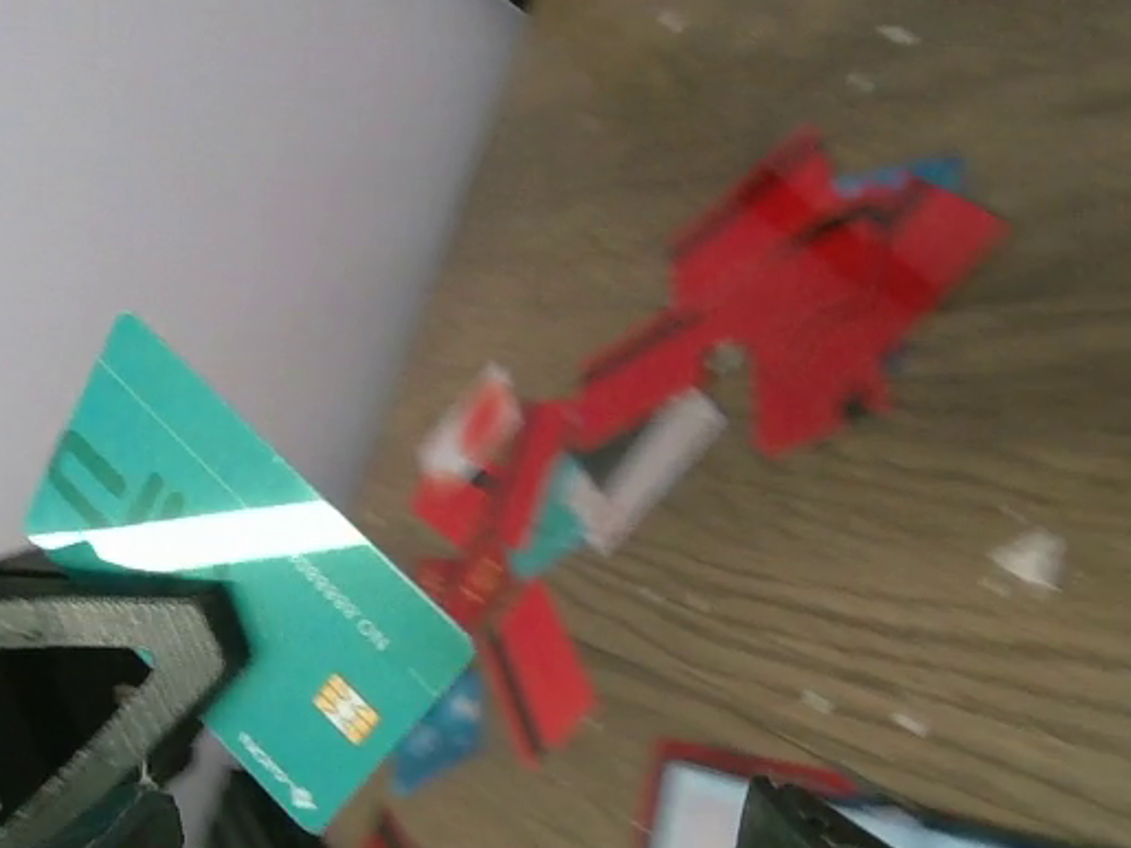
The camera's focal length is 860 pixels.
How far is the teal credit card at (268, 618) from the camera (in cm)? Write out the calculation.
Physical size ≈ 8.4 cm
Edge pixels: (69, 425), (396, 741)
Size in the image = sqrt((396 - 69)^2 + (741 - 425)^2) = 455 px
Distance from the camera = focal length * physical size / size in the image = 860 * 8.4 / 455 = 15.9 cm
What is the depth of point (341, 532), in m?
0.144
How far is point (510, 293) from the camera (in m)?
0.561
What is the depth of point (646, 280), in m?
0.442
